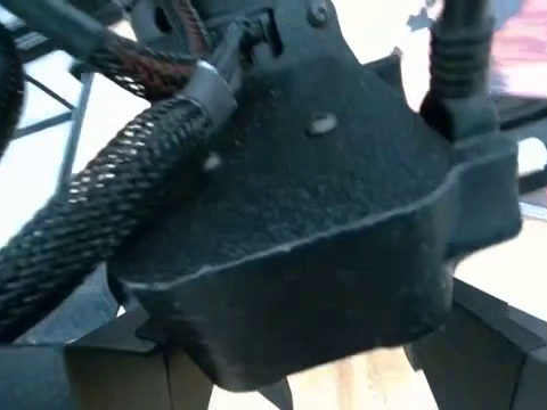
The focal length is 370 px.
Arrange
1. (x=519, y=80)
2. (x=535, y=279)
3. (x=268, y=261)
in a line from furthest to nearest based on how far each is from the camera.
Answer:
(x=519, y=80) > (x=535, y=279) > (x=268, y=261)

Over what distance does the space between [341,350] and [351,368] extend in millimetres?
134

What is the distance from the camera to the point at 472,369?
69 millimetres

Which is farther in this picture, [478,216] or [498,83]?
[498,83]

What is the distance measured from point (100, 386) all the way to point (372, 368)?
16.2 cm

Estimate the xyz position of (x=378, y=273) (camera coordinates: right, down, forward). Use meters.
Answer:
(0.015, 0.010, 0.054)

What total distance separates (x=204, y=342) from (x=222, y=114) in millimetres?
37

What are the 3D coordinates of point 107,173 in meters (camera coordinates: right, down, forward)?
(-0.023, -0.004, 0.051)

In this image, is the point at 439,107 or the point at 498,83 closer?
the point at 439,107

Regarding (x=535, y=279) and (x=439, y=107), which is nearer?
(x=439, y=107)

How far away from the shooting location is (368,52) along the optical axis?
25.1cm

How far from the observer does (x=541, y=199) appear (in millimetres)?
172

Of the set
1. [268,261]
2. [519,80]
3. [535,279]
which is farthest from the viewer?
[519,80]

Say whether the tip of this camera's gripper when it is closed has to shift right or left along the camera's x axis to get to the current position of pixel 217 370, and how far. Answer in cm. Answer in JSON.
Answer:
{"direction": "left", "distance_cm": 2.3}

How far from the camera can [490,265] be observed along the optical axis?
6.87 inches

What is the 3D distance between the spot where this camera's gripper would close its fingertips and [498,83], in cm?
17.4

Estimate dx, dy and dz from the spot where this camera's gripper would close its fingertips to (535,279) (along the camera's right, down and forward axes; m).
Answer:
(0.107, 0.015, 0.057)

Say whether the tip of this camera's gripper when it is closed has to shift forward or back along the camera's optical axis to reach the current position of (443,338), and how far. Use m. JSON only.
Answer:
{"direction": "back", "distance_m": 0.030}

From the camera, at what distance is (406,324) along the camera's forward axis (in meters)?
0.06

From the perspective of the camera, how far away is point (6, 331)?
5.0 centimetres

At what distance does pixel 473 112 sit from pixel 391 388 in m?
0.15

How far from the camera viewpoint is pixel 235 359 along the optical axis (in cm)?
5.8

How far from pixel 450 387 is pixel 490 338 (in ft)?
0.07

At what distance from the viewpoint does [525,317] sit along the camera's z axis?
6.8 cm

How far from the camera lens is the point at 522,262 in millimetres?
170

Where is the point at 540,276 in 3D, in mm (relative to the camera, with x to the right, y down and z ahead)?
(123, 33, 165)

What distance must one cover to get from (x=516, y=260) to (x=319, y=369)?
11.0 centimetres
